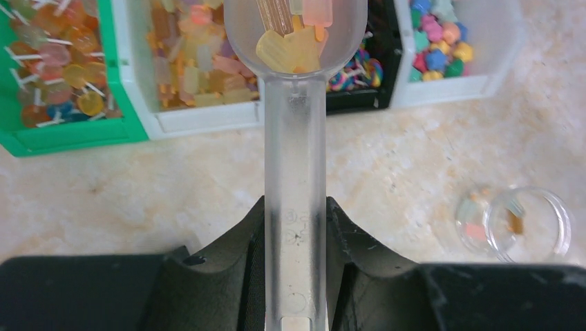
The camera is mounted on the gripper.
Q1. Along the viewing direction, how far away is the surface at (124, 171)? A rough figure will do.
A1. approximately 31 cm

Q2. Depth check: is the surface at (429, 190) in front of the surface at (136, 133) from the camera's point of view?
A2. no

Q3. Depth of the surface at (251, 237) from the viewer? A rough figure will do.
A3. approximately 9 cm

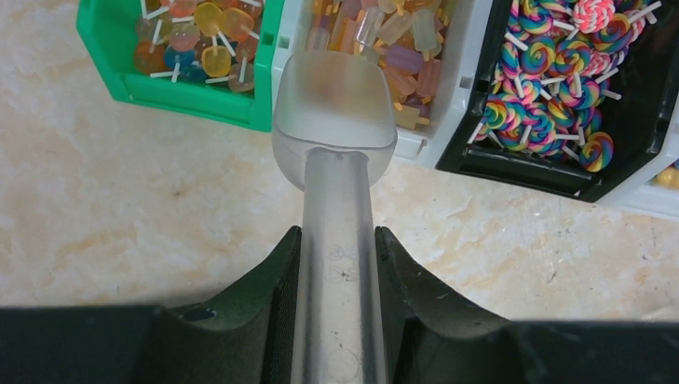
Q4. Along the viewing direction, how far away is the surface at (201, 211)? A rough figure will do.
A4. approximately 33 cm

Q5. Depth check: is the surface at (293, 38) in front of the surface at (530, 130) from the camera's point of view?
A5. yes

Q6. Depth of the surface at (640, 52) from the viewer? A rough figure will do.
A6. approximately 26 cm

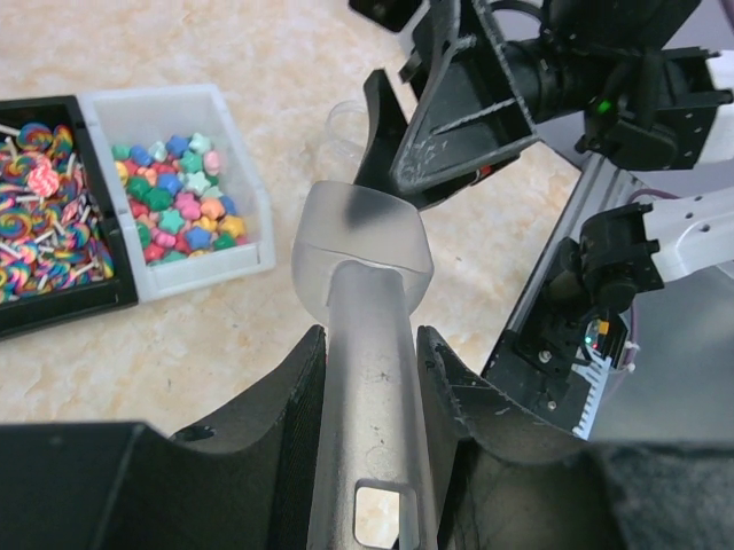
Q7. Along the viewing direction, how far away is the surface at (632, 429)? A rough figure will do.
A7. approximately 54 cm

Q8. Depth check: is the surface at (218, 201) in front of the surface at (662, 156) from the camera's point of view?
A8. no

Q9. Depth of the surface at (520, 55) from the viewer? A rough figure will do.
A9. approximately 30 cm

